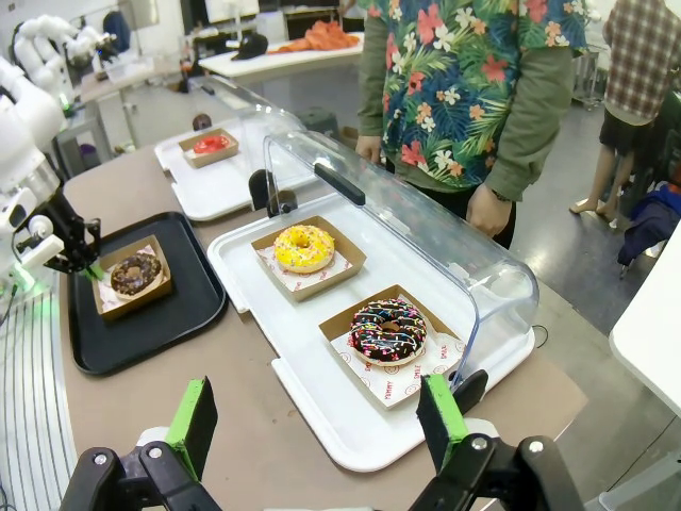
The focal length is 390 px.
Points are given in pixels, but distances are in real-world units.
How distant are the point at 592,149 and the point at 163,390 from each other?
11.341 ft

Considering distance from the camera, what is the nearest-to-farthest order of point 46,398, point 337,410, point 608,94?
point 337,410 → point 46,398 → point 608,94

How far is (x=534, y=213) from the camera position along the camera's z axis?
2.023 metres

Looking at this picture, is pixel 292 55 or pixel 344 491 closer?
pixel 344 491

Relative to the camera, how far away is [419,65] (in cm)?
64.3

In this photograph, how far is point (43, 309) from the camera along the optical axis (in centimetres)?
74.2

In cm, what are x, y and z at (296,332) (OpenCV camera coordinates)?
(-6.0, 9.3, 51.0)

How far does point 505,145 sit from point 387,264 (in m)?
0.286

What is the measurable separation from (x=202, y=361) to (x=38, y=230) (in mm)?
298

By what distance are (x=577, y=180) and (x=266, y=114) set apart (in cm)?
242.6

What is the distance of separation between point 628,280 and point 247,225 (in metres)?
1.848

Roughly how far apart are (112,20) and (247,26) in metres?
1.706

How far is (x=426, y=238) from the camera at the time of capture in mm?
367

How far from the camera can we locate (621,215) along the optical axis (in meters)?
1.847

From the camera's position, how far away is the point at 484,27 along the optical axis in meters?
0.511

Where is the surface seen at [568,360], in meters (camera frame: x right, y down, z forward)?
(0.886, 0.378, 1.289)

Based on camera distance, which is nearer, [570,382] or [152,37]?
[570,382]

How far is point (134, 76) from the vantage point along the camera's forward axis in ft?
7.546

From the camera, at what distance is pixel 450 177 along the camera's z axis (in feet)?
2.341

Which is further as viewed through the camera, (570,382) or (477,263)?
(570,382)

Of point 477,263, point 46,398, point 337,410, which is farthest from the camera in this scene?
point 46,398

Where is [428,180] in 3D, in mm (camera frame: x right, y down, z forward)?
(178, -169, 764)

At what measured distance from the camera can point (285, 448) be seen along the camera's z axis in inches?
15.38
